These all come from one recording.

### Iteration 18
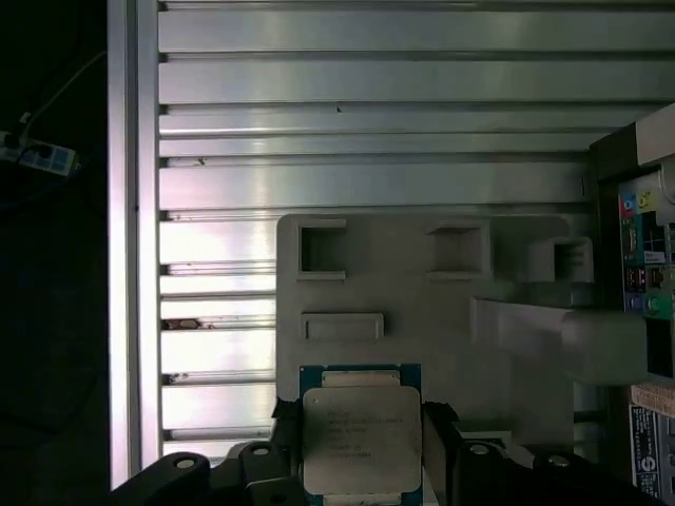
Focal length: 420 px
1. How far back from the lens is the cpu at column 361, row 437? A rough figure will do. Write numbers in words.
one hundred forty-nine millimetres

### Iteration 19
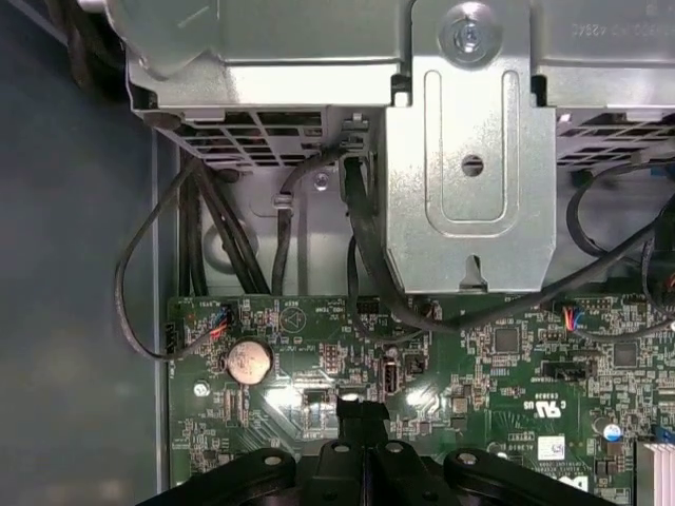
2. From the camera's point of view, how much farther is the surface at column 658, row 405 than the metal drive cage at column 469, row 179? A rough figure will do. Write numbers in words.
eighty-five millimetres
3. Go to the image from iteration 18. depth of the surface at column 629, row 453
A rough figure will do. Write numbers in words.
two hundred ninety-five millimetres

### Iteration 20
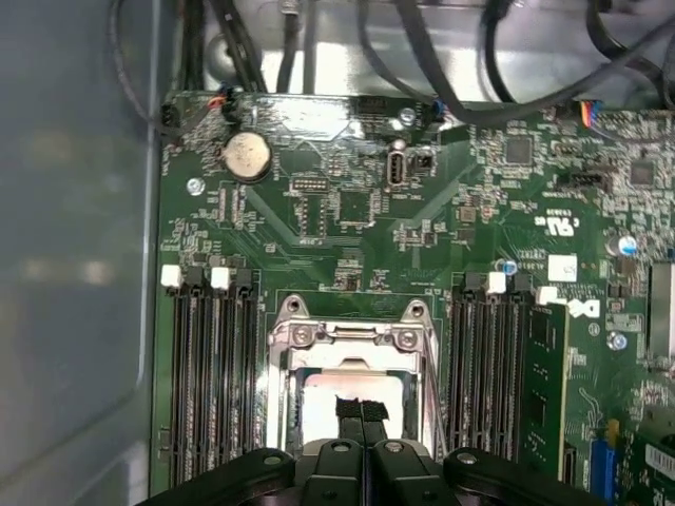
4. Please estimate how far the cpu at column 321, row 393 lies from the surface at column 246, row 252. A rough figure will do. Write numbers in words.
seventy-one millimetres
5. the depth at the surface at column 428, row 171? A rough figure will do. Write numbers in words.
one hundred ninety-two millimetres
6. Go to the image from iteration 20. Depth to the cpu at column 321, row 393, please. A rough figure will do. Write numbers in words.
one hundred eighty-two millimetres
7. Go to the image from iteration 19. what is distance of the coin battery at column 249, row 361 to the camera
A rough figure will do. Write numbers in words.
one hundred ninety-five millimetres

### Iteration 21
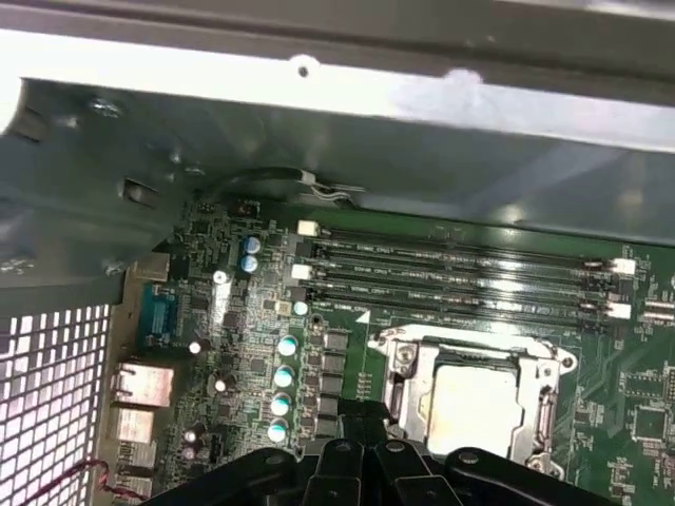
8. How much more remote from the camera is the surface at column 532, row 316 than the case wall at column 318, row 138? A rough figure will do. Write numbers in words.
eighty-three millimetres
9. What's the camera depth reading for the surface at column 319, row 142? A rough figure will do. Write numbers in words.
one hundred twenty-seven millimetres

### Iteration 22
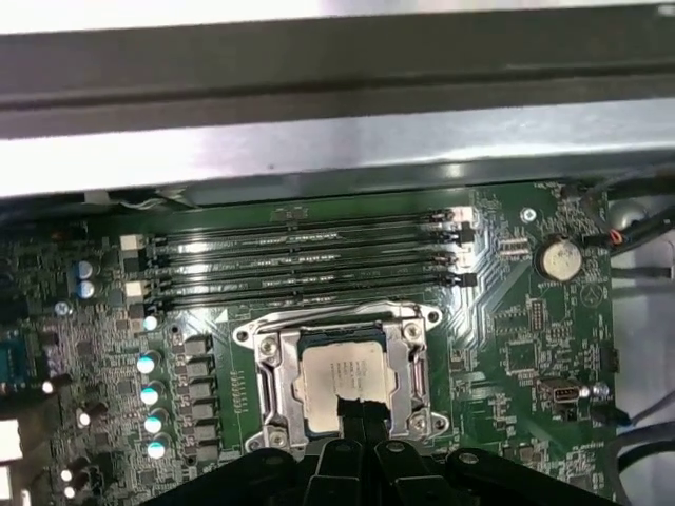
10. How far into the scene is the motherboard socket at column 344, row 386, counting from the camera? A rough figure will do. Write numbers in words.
two hundred two millimetres

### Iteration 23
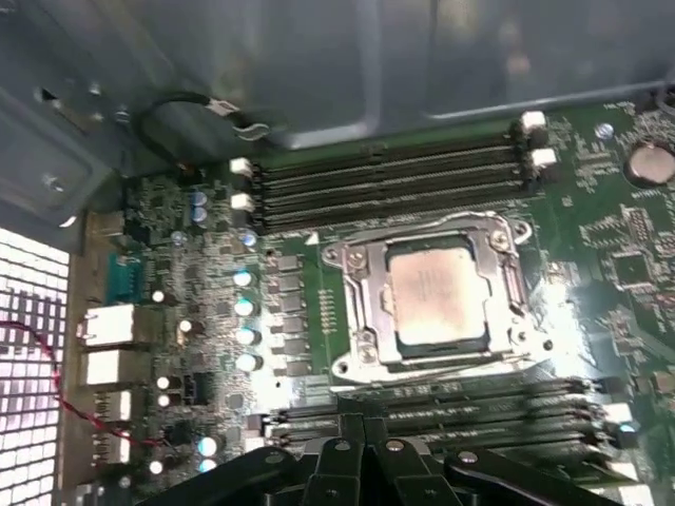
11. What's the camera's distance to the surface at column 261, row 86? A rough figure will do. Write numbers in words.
one hundred eighty-nine millimetres
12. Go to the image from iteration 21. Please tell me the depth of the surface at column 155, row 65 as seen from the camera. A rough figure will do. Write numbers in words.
sixty-one millimetres
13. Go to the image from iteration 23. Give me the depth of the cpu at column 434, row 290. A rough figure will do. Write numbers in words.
one hundred ninety-six millimetres
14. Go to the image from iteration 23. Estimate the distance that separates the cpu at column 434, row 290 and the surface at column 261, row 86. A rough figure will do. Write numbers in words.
one hundred twenty-three millimetres
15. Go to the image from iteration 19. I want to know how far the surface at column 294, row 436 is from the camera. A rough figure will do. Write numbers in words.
two hundred two millimetres
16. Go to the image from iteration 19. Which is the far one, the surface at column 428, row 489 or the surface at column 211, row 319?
the surface at column 211, row 319
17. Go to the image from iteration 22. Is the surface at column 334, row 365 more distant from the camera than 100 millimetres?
yes
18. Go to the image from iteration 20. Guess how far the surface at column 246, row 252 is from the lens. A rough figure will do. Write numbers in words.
one hundred ninety-one millimetres
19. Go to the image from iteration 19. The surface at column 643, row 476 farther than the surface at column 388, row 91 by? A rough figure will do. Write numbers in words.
eighty millimetres
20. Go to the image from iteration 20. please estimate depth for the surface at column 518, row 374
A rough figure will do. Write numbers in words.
one hundred eighty-eight millimetres
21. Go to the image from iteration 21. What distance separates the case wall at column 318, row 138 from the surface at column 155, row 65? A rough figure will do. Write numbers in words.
sixty-seven millimetres
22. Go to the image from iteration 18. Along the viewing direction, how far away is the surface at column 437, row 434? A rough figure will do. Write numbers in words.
one hundred twenty-nine millimetres
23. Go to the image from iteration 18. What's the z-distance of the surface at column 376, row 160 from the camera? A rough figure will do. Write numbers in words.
three hundred fourteen millimetres
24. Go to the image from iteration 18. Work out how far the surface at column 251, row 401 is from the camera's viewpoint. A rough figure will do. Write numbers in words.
three hundred two millimetres
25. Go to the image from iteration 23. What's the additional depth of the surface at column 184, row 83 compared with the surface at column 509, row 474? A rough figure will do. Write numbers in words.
eighty millimetres
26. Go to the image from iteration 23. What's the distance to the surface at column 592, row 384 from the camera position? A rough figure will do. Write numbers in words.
one hundred seventy-four millimetres
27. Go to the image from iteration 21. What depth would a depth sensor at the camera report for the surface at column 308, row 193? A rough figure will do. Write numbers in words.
one hundred ninety-four millimetres
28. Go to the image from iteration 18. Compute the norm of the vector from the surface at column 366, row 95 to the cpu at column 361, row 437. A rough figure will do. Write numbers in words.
two hundred fifty millimetres
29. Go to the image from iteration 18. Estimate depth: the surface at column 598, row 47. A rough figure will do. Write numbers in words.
three hundred twenty-one millimetres
